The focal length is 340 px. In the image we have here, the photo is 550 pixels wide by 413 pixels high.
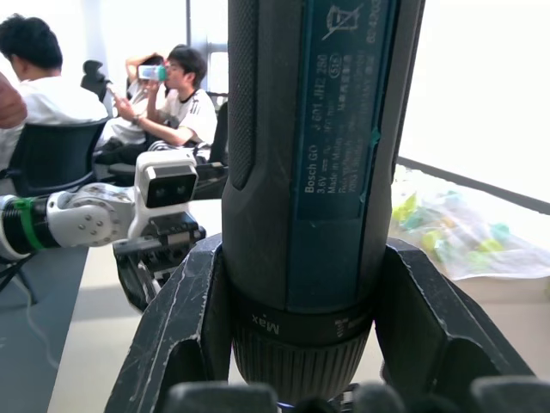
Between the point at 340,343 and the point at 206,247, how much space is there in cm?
3.8

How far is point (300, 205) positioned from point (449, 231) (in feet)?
1.941

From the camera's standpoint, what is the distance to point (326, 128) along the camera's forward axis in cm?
5.8

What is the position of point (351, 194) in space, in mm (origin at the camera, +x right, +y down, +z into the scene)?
(14, -2, 62)

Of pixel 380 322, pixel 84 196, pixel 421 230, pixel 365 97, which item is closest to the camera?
pixel 365 97

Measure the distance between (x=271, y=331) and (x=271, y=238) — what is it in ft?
0.075

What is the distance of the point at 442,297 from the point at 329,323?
23 mm

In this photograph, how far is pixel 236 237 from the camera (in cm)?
7.0

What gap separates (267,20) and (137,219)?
290 mm

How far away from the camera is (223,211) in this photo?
0.238 feet

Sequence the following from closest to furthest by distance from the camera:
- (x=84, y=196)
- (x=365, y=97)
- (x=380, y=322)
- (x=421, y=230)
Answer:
(x=365, y=97), (x=380, y=322), (x=84, y=196), (x=421, y=230)

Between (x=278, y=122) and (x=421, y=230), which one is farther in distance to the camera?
(x=421, y=230)

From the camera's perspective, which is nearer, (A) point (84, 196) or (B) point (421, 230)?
(A) point (84, 196)

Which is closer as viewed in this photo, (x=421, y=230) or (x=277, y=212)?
(x=277, y=212)

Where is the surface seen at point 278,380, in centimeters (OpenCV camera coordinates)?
(0.1, 4.2, 8.0)

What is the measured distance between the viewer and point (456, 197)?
69.2cm

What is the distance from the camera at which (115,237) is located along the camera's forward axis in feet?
1.182

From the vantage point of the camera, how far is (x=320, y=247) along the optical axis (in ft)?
0.211

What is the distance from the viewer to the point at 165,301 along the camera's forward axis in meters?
0.064

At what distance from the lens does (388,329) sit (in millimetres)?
77

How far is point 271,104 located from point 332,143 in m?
0.012

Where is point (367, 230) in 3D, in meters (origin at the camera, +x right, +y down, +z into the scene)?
(0.018, 0.005, 0.066)

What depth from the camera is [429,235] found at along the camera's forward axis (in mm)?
576
